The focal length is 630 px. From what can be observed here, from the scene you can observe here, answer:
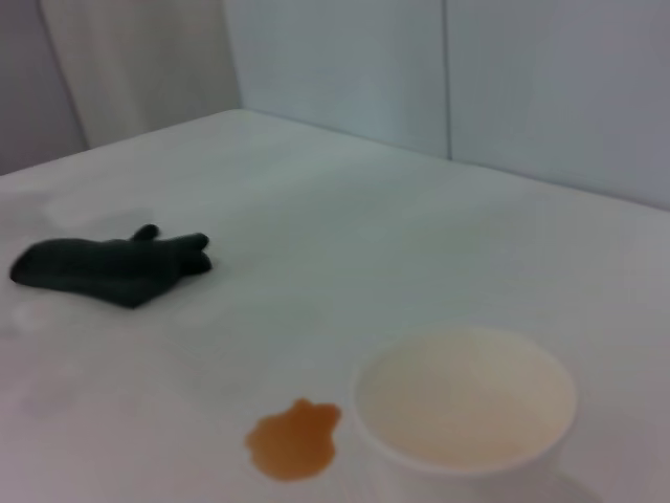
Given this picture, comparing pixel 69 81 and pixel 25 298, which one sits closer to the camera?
pixel 25 298

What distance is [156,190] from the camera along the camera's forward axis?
0.645 meters

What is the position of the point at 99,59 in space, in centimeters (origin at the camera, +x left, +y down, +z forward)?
(55.4, -44.4, 146.5)

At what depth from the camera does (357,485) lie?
28.9 centimetres

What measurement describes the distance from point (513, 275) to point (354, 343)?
12.5 centimetres

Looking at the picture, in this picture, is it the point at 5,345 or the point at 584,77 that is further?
the point at 584,77

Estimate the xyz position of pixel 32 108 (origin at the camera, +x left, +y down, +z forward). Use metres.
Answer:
(0.726, -0.340, 1.504)

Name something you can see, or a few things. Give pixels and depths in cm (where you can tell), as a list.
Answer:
- rag (110, 267): 44.6 cm
- paper cup (466, 402)
- blot (295, 438): 31.8 cm

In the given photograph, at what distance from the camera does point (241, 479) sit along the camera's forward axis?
0.980ft

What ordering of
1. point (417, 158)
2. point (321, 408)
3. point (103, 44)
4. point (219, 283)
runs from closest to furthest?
point (321, 408) → point (219, 283) → point (417, 158) → point (103, 44)

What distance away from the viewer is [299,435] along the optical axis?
1.048 ft

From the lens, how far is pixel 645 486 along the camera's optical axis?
272 millimetres

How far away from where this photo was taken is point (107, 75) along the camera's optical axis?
1.475 meters

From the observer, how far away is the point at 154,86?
1325 mm

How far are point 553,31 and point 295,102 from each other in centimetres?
37.3

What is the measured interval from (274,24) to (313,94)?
9.7cm

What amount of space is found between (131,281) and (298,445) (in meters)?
0.192

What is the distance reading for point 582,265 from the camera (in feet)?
1.416
